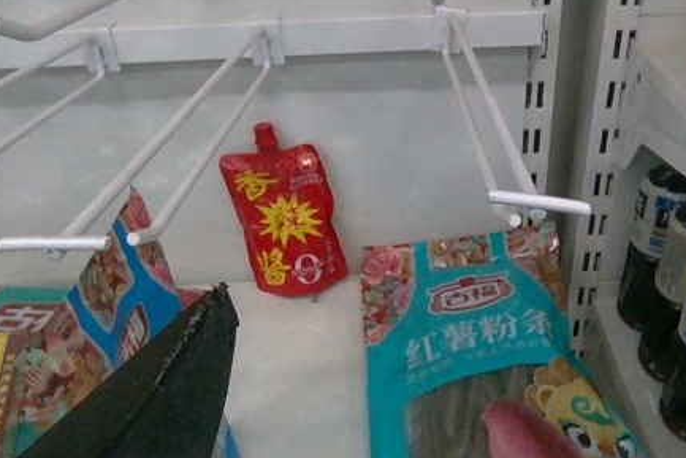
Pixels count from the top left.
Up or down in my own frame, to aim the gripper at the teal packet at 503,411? Down.
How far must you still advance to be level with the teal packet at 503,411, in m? 0.229 metres.
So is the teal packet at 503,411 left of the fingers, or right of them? Right.
